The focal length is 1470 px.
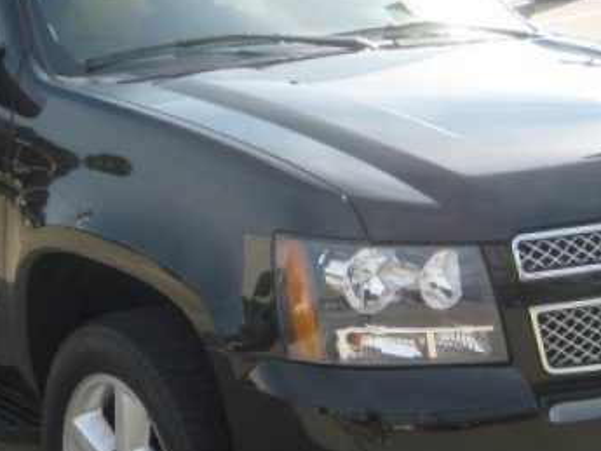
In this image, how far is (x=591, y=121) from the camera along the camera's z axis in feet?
11.4

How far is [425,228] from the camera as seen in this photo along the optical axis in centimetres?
304

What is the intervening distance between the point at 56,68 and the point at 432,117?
1.06 metres

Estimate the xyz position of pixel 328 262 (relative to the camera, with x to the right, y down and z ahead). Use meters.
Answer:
(0.06, 0.08, 3.05)

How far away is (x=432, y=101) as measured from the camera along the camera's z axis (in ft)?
11.9

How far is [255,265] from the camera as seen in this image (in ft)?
10.2

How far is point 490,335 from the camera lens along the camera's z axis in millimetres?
3039

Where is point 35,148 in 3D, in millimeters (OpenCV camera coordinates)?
(-685, -198, 3798)

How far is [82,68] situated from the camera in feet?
12.9

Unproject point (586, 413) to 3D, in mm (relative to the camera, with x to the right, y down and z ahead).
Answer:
(585, 386, 3028)

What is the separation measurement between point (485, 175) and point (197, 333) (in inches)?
28.4

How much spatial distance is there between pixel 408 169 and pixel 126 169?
71 centimetres

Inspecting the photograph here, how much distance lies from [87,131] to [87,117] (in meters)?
0.04

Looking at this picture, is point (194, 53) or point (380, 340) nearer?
point (380, 340)

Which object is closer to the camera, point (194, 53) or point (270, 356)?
point (270, 356)

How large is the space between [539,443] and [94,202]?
4.04ft

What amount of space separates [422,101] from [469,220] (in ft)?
2.15

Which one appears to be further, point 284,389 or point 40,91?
point 40,91

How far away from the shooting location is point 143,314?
348 cm

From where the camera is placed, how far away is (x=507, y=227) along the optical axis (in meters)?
3.06

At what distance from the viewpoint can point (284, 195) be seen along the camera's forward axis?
10.2ft
